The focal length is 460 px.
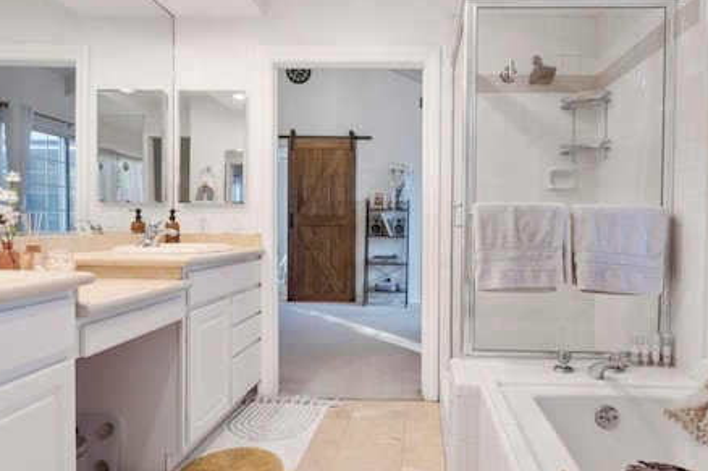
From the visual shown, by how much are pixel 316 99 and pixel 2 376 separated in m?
5.18

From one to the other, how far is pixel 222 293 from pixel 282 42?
150 centimetres

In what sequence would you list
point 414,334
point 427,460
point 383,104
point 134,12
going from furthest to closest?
1. point 383,104
2. point 414,334
3. point 134,12
4. point 427,460

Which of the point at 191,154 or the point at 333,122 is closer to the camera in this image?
the point at 191,154

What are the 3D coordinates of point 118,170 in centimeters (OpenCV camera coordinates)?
(-122, -34, 261)

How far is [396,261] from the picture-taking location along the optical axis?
5867mm

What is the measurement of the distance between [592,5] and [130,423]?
2571mm

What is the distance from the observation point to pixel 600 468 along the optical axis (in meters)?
1.47

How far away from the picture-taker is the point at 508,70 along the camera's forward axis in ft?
7.62

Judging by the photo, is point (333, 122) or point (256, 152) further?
point (333, 122)

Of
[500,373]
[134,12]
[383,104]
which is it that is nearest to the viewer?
[500,373]

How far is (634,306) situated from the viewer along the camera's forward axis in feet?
6.28

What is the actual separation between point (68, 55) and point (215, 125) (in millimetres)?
799

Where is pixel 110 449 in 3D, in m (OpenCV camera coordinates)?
(-0.96, 0.86, 2.00)

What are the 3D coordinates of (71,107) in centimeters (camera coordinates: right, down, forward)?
(-124, -57, 224)

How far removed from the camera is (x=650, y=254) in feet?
5.32

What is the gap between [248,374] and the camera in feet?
8.44

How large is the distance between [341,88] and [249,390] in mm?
4201

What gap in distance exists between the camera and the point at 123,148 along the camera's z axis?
8.68ft

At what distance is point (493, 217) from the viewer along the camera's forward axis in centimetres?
174

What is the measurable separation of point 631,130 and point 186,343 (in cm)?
219

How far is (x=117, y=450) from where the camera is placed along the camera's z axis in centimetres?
201
